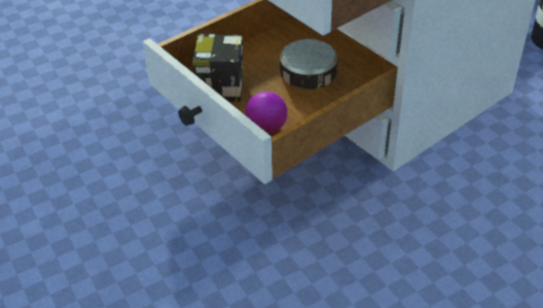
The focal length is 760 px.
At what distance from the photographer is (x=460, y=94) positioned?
1.142m

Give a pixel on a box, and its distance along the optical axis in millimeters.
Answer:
(220, 64), 1038 millimeters

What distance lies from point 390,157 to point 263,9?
30.2 centimetres

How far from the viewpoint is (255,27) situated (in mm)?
1190

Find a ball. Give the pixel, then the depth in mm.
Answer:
[267,111], 994 mm

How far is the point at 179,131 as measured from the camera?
1205mm

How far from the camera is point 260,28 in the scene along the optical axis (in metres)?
1.199

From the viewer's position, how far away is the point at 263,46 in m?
1.180

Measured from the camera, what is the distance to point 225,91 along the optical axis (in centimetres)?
107.0

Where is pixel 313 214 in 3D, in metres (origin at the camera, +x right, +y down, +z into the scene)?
(0.059, 0.085, 1.074)

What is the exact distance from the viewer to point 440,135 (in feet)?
3.849

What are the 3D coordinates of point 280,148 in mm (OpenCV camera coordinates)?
(11, -7, 951)

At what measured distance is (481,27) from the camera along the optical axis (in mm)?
1075
